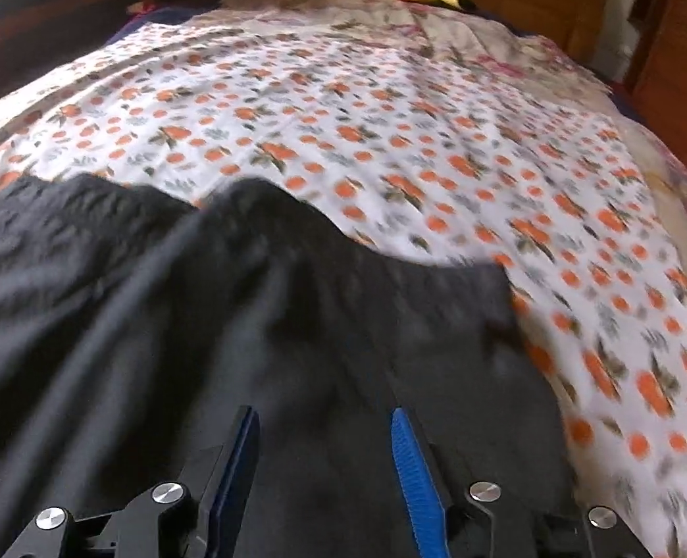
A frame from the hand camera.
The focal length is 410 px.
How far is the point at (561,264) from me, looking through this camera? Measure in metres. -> 0.353
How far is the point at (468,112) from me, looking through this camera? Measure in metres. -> 0.597
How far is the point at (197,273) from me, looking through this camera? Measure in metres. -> 0.208
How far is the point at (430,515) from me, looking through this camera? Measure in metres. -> 0.075
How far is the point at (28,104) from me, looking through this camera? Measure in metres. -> 0.498
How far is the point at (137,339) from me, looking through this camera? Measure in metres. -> 0.184
